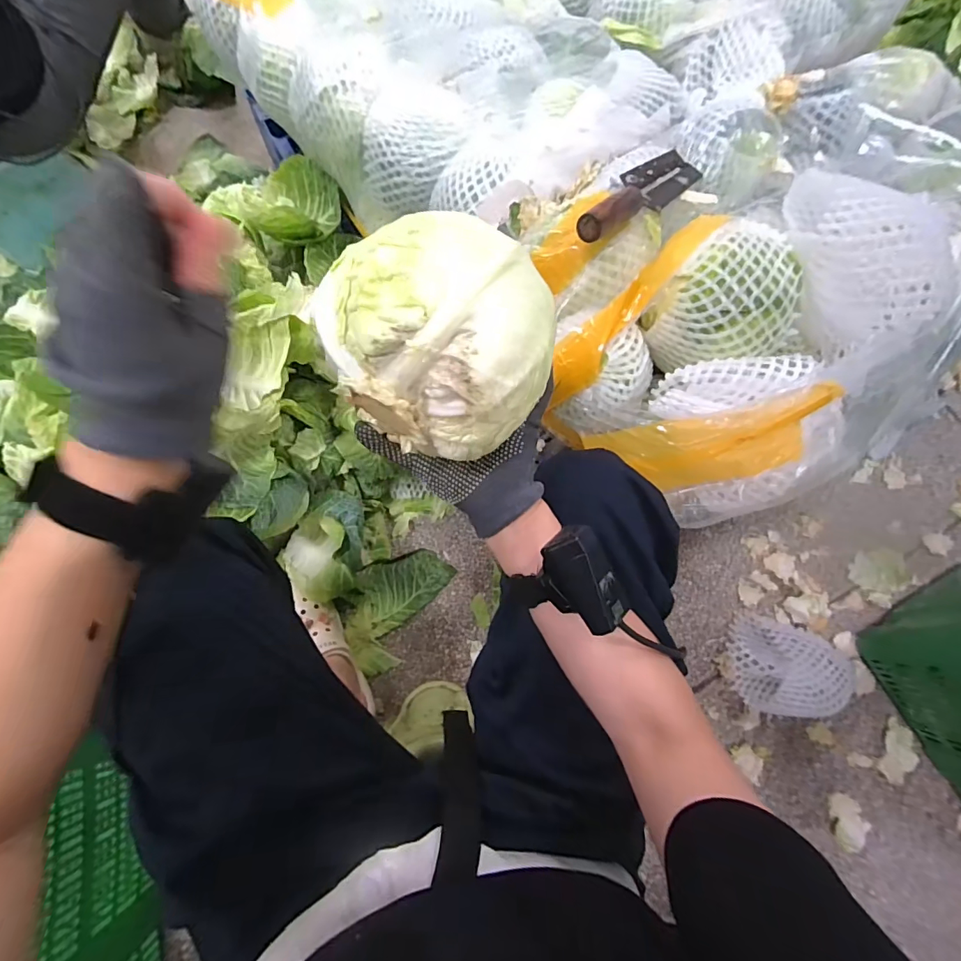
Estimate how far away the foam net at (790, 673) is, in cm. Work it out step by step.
Opposite edges: (725, 651), (854, 693)
Physical span parallel to the image plane ≈ 21.6 cm
Span in the image = √((854 − 725)² + (693 − 651)²) = 136 px
Focal length ≈ 450 px
Distance from the camera = focal length × physical span / span in the image = 450 × 21.6 / 136 = 71.5 cm
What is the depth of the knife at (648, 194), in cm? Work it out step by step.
Opposite edges: (575, 231), (698, 170)
Physical span parallel to the image plane ≈ 15.6 cm
Span in the image = √((698 − 575)² + (231 − 170)²) = 137 px
Distance from the camera = focal length × physical span / span in the image = 450 × 15.6 / 137 = 51.2 cm
